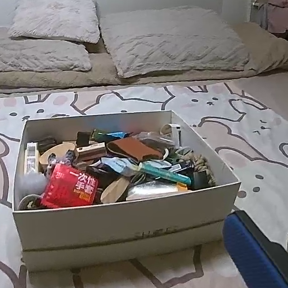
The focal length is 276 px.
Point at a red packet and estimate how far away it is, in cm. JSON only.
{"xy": [70, 188], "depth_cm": 35.4}
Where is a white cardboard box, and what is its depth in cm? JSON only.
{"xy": [127, 228], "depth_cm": 33.8}
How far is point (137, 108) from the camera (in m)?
0.860
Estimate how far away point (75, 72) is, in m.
1.032
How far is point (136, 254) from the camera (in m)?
0.364
